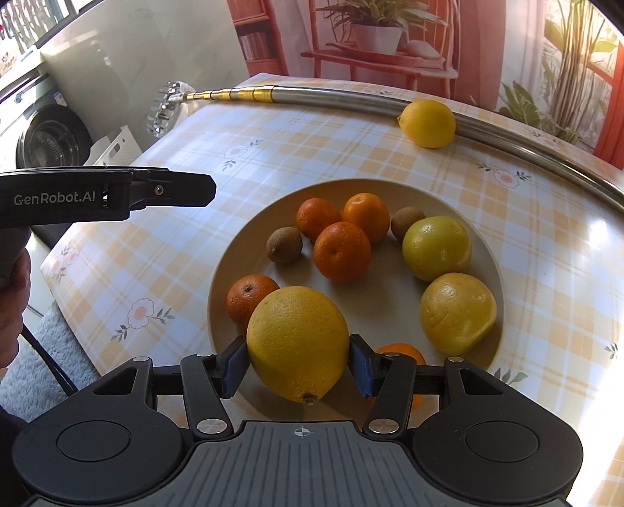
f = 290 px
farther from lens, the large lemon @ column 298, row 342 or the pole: the pole
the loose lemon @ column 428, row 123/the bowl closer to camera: the bowl
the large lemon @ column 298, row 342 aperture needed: 47mm
